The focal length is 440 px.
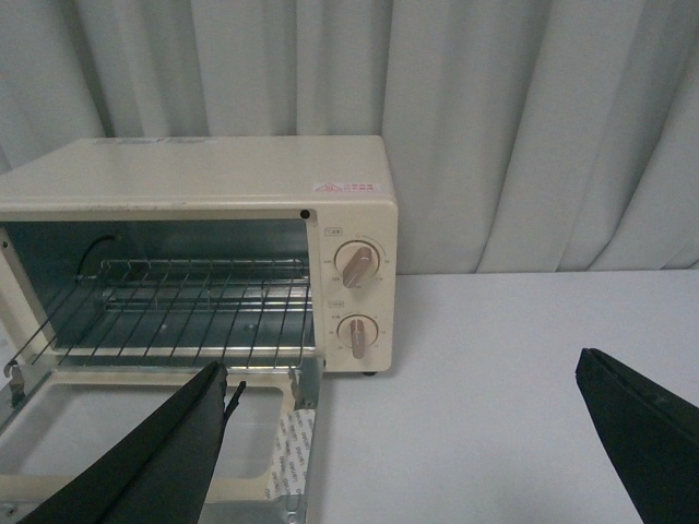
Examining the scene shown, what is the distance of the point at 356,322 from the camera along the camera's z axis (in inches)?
15.32

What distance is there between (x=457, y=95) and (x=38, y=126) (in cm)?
47.9

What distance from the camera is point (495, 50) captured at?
0.463m

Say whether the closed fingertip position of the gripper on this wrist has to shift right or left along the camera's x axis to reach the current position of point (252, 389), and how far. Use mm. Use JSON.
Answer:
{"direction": "left", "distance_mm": 107}

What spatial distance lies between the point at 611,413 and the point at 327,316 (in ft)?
1.021

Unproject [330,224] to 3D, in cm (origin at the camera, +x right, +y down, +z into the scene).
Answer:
(-1.6, -3.4, 34.2)

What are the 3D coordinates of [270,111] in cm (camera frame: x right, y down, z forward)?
(-9.1, -17.7, 49.3)

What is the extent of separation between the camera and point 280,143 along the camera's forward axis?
1.575 ft

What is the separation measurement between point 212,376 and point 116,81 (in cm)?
52.6

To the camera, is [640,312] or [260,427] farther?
[640,312]

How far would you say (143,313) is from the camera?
19.44 inches

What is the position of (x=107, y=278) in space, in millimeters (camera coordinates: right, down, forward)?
(-287, 14, 510)

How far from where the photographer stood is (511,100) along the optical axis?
496mm

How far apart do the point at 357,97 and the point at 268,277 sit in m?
0.235

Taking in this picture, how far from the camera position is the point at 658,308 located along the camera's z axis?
1.853 feet

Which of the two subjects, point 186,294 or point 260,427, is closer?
point 260,427

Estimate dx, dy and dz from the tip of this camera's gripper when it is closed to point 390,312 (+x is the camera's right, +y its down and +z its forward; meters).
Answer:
(0.028, 0.018, 0.287)

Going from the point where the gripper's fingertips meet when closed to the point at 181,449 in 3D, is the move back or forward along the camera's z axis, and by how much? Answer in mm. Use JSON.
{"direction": "back", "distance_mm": 22}

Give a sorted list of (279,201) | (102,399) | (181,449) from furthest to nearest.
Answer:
(102,399) → (279,201) → (181,449)

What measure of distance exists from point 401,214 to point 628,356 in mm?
313

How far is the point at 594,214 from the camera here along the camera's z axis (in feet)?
1.887

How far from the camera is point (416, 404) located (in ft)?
1.398

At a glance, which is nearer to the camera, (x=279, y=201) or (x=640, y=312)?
(x=279, y=201)

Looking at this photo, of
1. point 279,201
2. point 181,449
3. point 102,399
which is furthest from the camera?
point 102,399

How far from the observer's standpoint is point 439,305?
1.875 ft

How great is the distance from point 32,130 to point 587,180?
65.8 centimetres

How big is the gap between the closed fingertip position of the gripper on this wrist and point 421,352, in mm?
405
